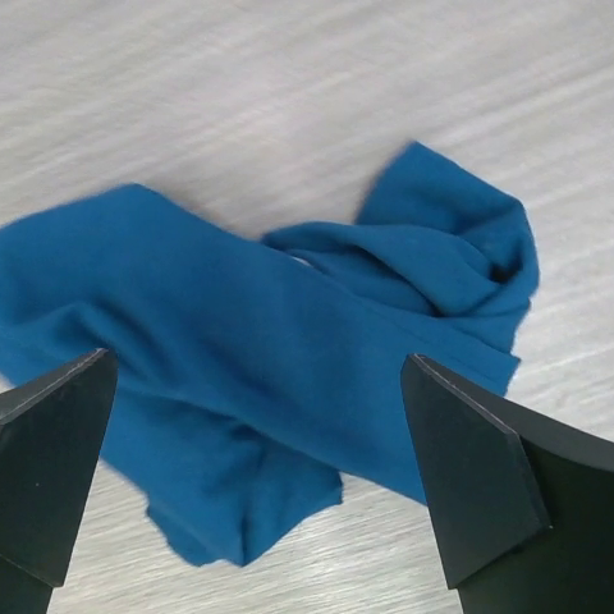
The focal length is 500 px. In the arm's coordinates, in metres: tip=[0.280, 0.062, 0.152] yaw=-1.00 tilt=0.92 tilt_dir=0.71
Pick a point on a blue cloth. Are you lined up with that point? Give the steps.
Blue cloth: pixel (260, 358)
Going straight down, the gripper lands at: (288, 351)
Gap right in the image ≈ -0.013 m
Gap up in the image ≈ -0.004 m
Image right, in the arm's axes = (cos(yaw), sin(yaw)) = (cos(-1.00), sin(-1.00)) = (0.540, -0.841)
Image up, in the arm's axes = (-sin(yaw), cos(yaw)) = (0.841, 0.540)
Move = gap right * image right + gap up * image up = -0.013 * (0.540, -0.841) + (-0.004) * (0.841, 0.540) = (-0.010, 0.009) m
Target = tip + move = (0.280, 0.062) + (-0.010, 0.009) = (0.270, 0.071) m
Length of the move = sqrt((-0.010)^2 + 0.009^2) = 0.013 m
Lined up (within 0.02 m)? 0.013 < 0.02, so yes
